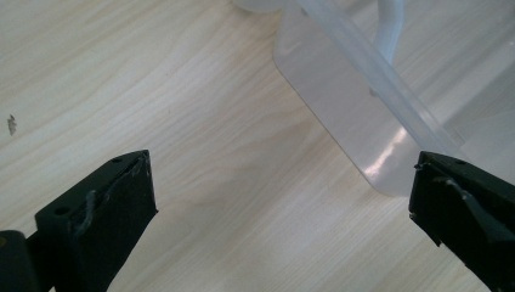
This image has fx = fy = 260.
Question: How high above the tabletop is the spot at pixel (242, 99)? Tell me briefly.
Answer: It's 0.0 centimeters up.

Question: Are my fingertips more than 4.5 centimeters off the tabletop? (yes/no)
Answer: Yes

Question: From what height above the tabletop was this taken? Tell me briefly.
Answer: It's 21.1 centimeters up.

